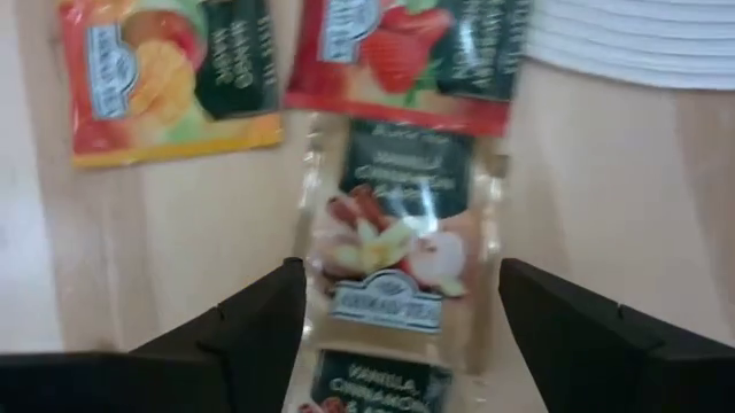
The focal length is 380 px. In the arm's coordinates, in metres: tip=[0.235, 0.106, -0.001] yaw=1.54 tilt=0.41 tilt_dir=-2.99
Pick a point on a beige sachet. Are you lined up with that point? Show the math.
Beige sachet: at (396, 258)
Going straight down, the gripper lands at: (404, 270)
Error right in the picture ≈ -0.002 m
Error up in the picture ≈ 0.004 m
Picture right, in the arm's axes = (cos(yaw), sin(yaw)) = (cos(1.54), sin(1.54)) = (0.031, 1.000)
Picture up, in the arm's axes = (-sin(yaw), cos(yaw)) = (-1.000, 0.031)
Move = error right × picture right + error up × picture up = -0.002 × (0.031, 1.000) + 0.004 × (-1.000, 0.031) = (-0.004, -0.002) m
Goal = tip + move = (0.235, 0.106) + (-0.004, -0.002) = (0.231, 0.104) m
Length of the move = √((-0.004)² + (-0.002)²) = 0.004 m
Lined up (within 0.02 m)? 0.004 < 0.02, so yes
